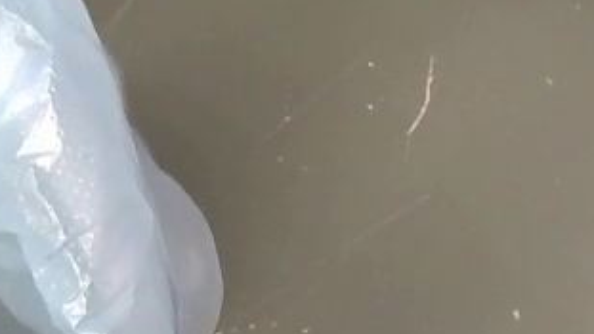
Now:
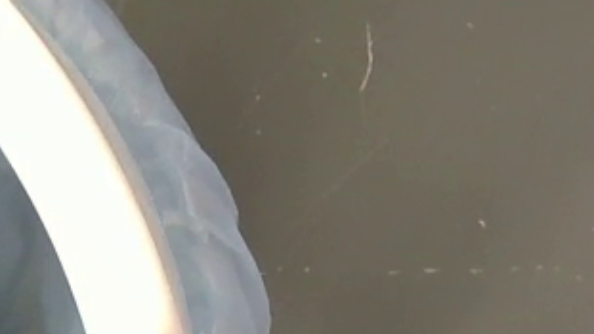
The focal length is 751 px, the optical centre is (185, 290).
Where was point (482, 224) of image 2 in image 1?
[515, 315]
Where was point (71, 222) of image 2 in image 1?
moved
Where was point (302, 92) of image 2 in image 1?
[341, 122]
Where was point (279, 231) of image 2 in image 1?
[282, 280]
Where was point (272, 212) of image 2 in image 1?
[278, 256]
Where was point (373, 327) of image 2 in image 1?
out of view
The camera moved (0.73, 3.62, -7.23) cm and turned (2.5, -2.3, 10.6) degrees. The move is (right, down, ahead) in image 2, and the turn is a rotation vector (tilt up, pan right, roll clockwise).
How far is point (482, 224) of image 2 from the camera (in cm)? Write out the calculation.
In image 1: (515, 315)
Lens distortion: small
Without the rotation = (515, 315) rotated by (-2.5, 2.3, -10.6) degrees = (554, 283)
Shift in x = 554 − 482 = 72 px
Pixels from centre = 554 − 185 = 369 px
Depth = (focal length × move right − pixels from centre × move ahead) / shift = (751 × 0.73 − 369 × (-7.23)) / 72 = (548.23 − (-2667.87)) / 72 = 3216.1 / 72 = 44.7 cm
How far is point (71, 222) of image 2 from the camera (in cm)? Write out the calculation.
In image 1: it moved, so can't triangulate
Depth by eye ≈ 11.0 cm
